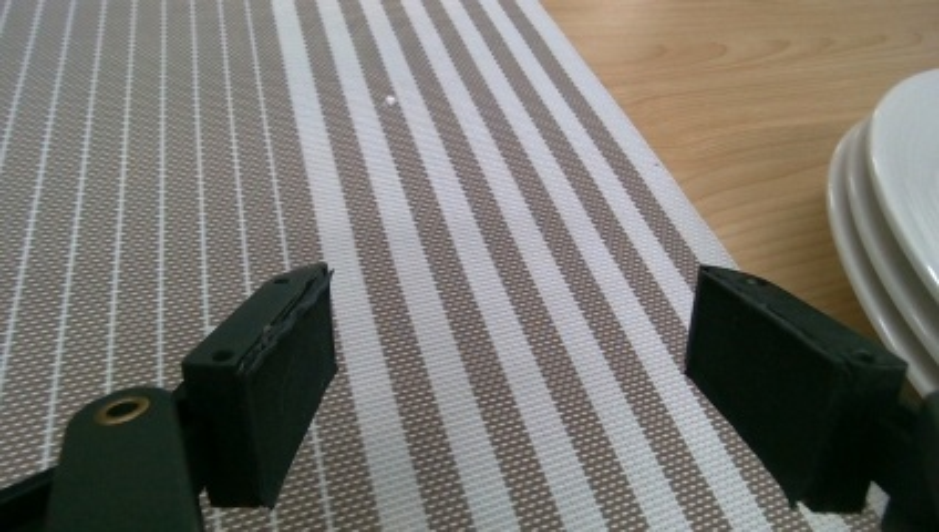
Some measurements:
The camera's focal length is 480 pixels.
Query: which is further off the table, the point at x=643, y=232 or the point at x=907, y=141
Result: The point at x=907, y=141.
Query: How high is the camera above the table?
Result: Approximately 5.4 inches.
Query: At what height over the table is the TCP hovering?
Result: Approximately 1.7 inches.
